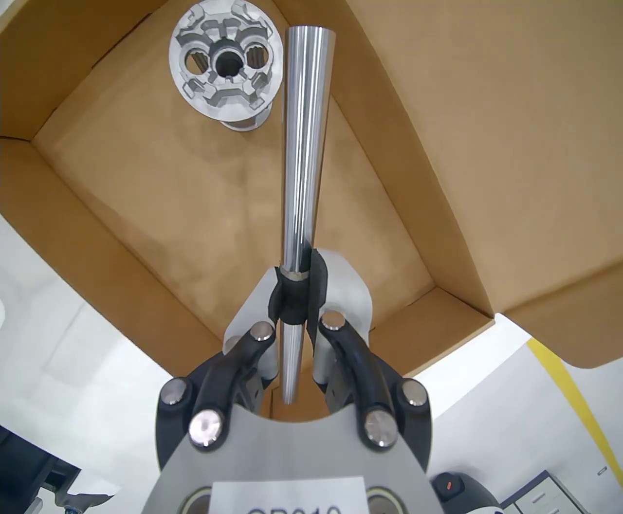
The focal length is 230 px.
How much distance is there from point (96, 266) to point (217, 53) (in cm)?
15.7

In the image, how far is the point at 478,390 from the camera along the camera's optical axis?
44.92 inches

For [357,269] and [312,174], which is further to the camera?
[357,269]

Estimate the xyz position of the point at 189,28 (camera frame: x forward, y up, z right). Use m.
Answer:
(0.104, 0.109, -0.057)

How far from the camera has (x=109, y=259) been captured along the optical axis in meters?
0.170

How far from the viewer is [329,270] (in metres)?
0.103

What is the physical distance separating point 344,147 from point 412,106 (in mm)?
69

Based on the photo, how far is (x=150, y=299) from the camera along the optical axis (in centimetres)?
18.2

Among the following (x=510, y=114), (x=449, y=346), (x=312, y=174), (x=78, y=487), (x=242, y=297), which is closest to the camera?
(x=312, y=174)

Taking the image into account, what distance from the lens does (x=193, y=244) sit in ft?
0.647

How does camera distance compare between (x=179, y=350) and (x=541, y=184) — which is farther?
(x=179, y=350)

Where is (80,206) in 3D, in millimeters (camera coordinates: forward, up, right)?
(173, 36, -177)

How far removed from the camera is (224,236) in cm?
19.9

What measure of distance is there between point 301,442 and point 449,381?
294 mm

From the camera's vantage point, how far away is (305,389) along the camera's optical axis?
0.223m

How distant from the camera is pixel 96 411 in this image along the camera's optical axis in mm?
243

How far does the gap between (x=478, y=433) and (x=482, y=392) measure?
30.8cm
